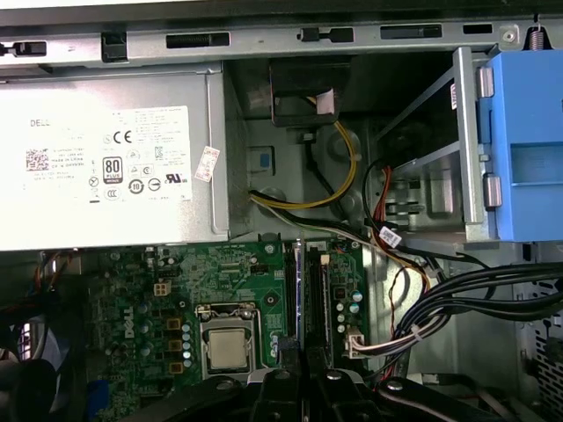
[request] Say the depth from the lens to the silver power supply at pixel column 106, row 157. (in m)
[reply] 0.156
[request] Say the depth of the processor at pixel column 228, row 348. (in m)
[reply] 0.288
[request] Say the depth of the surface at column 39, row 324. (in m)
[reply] 0.214
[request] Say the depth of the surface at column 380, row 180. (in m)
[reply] 0.300
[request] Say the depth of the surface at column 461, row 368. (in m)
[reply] 0.311
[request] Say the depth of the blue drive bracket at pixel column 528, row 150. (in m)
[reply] 0.148
